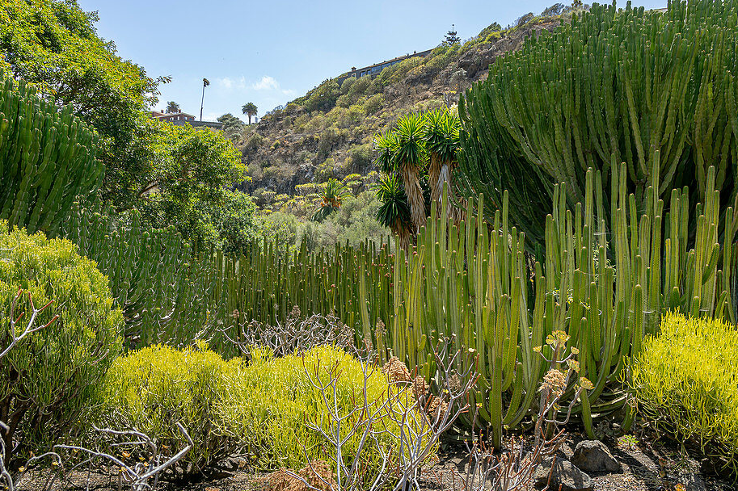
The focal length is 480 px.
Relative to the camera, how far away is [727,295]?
3.19 meters

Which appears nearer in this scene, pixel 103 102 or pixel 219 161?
pixel 103 102

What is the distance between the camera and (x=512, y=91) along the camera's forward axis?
5007 mm

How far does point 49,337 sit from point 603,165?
4.75m

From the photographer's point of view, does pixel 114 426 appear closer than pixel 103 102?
Yes

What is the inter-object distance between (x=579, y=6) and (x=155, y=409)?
2166 inches

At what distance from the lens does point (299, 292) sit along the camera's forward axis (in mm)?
6162

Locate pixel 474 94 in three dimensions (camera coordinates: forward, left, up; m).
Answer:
(5.67, -1.24, 1.78)

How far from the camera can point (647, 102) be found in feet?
13.9

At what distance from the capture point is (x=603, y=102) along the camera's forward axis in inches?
179

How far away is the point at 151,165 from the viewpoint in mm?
11536

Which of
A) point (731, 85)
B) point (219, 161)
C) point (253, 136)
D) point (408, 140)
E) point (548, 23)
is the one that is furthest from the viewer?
point (253, 136)

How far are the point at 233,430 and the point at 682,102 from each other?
435 cm

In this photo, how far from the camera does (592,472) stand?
102 inches

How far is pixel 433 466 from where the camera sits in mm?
2549

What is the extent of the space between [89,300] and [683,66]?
188 inches

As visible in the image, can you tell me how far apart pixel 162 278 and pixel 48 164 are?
4.43 ft

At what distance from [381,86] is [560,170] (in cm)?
5712

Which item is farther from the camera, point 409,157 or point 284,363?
point 409,157

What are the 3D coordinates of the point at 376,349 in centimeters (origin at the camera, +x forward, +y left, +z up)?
(407, -6, -88)

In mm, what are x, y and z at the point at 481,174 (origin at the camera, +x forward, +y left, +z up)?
(5705, -1325, 841)

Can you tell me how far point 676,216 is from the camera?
3.21 meters

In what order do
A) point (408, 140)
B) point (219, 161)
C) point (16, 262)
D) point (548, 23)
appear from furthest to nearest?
1. point (548, 23)
2. point (219, 161)
3. point (408, 140)
4. point (16, 262)
